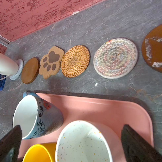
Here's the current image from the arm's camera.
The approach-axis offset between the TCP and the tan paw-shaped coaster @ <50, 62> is 323 millimetres.
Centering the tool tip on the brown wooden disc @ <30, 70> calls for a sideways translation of 158 millimetres left.
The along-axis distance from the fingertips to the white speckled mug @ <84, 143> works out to 81 millimetres.
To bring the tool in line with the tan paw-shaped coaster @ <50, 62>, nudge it left.
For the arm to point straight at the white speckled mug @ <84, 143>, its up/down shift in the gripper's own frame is 151 millimetres down.
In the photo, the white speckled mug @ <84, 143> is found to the right of the gripper.
